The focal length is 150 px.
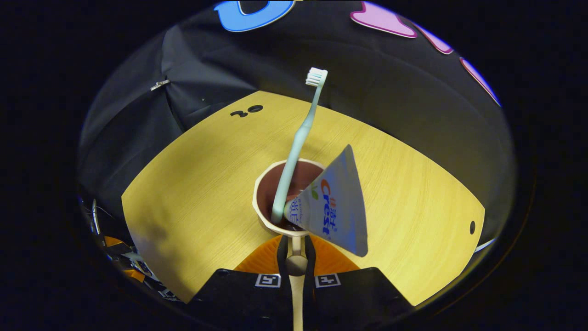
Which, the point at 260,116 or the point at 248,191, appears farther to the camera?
the point at 260,116

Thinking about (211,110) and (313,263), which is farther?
(211,110)

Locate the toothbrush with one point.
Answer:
(298, 142)

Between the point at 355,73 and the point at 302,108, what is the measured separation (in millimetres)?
227

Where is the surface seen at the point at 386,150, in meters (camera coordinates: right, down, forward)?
(0.231, -0.054, 0.321)

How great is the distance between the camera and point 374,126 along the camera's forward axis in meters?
0.371

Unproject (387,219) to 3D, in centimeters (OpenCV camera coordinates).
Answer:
(17.2, 10.4, 22.1)

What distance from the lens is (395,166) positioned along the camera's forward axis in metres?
0.292

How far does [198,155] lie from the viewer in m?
0.346

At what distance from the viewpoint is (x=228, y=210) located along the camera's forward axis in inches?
9.84

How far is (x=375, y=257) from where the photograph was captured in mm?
180

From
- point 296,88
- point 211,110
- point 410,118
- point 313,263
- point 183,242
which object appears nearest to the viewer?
point 313,263

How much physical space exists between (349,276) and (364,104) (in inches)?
15.85

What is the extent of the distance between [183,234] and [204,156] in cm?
23.4

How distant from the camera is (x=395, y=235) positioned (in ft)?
0.652

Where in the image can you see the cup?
(264, 207)

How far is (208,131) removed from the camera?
413mm

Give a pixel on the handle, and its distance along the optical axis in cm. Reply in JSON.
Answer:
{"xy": [296, 264], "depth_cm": 10.0}

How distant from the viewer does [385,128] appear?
0.347m

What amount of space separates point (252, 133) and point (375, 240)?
40.2 cm
